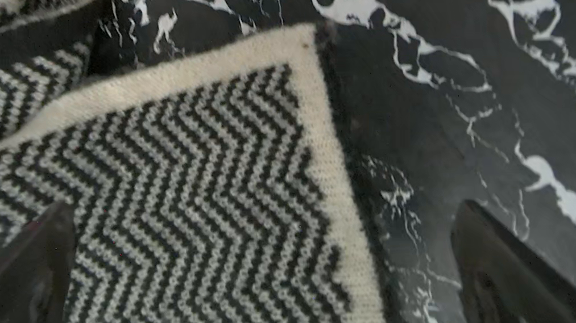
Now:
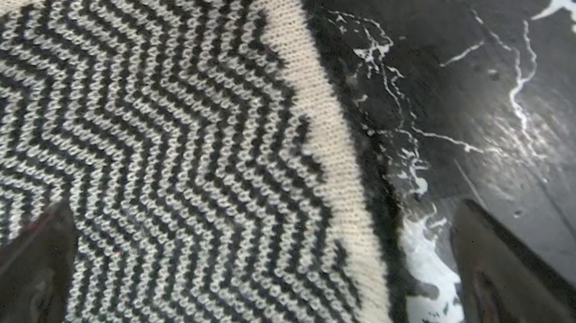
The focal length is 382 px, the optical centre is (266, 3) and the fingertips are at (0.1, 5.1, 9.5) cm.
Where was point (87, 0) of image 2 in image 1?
[160, 114]
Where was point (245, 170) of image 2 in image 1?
[279, 289]
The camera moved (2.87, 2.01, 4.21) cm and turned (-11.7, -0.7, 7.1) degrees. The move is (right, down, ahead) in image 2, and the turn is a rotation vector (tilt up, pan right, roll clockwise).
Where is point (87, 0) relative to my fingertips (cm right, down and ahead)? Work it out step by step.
In image 1: (160, 114)
Lens distortion: small
Corrected for the turn = (160, 114) rotated by (11.7, 0.7, -7.1) degrees = (178, 44)
Parallax in x = 178 - 87 = 91 px
Pixels from centre = 178 - 266 = -88 px
Depth = (focal length × move right - pixels from centre × move ahead) / parallax = (382 × 2.87 - (-88) × 4.21) / 91 = (1096.34 - (-370.48)) / 91 = 1466.82 / 91 = 16.1 cm
Right of the camera = (x - centre x) × depth / focal length = (87 - 266) × 16.1 / 382 = -7.5 cm
Down from the camera = (y - centre y) × depth / focal length = (0 - 3) × 16.1 / 382 = -0.1 cm
Offset = (right, down, depth) - fingertips = (-7.5, -0.1, 16.1) - (0.1, 5.1, 9.5) = (-7.6, -5.2, 6.6) cm
Between the fingers? no
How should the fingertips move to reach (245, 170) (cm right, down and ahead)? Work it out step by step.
In image 1: (279, 289)
Lens distortion: small
Corrected for the turn = (279, 289) rotated by (11.7, 0.7, -7.1) degrees = (309, 179)
Parallax in x = 309 - 245 = 64 px
Pixels from centre = 309 - 266 = 43 px
Depth = (focal length × move right - pixels from centre × move ahead) / parallax = (382 × 2.87 - 43 × 4.21) / 64 = (1096.34 - 181.03) / 64 = 915.31 / 64 = 14.3 cm
Right of the camera ≈ -0.8 cm
Down from the camera ≈ 5.9 cm
Offset = (right, down, depth) - fingertips = (-0.8, 5.9, 14.3) - (0.1, 5.1, 9.5) = (-0.9, 0.8, 4.8) cm
Between the fingers? no
